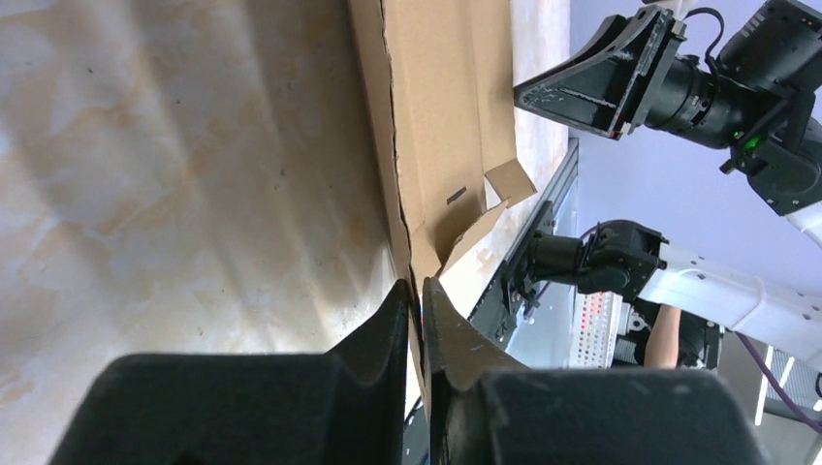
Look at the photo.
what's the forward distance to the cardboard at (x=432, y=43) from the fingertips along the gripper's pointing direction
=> 7.6 inches in the pointing direction.
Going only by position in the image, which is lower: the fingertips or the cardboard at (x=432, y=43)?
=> In the image, the fingertips appear lower than the cardboard at (x=432, y=43).
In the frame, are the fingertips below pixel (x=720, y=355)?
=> No.
